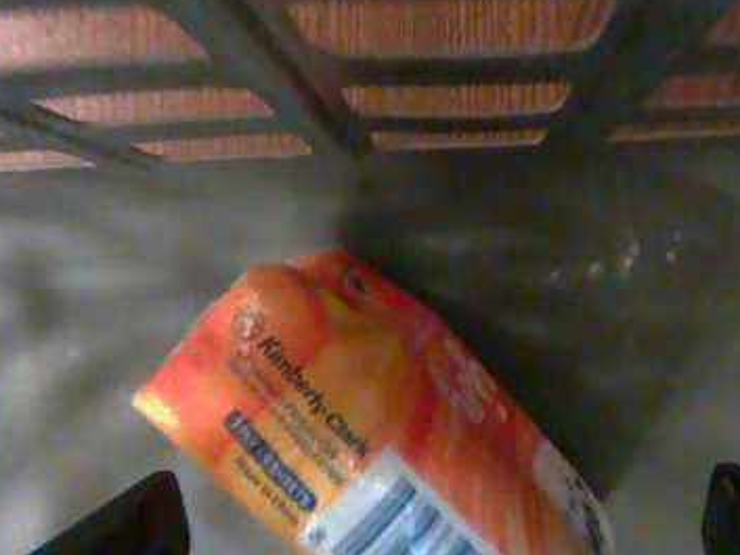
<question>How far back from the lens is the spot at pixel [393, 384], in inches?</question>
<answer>3.4 inches</answer>
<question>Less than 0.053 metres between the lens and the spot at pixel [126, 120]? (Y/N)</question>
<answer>N</answer>
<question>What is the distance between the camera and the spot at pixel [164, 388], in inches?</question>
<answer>3.3 inches</answer>
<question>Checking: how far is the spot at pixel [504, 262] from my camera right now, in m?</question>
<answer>0.128 metres</answer>
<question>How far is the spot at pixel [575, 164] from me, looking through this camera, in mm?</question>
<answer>121 millimetres</answer>
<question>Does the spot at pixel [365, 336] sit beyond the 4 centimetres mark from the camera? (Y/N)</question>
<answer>Y</answer>
